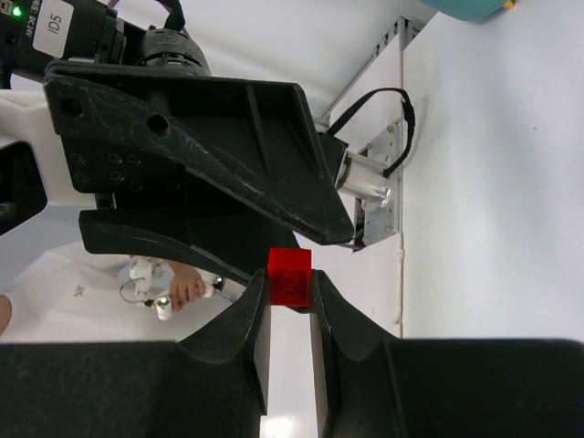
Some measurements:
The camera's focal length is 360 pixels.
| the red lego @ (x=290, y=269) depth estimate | 131 mm |
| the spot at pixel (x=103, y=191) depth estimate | 176 mm |
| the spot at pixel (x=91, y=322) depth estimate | 1003 mm |
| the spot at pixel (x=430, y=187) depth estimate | 482 mm |
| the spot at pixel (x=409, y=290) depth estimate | 469 mm |
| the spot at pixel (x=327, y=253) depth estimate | 721 mm |
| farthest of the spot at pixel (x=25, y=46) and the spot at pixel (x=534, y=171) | the spot at pixel (x=534, y=171) |
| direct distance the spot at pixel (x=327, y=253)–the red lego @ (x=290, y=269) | 594 mm |
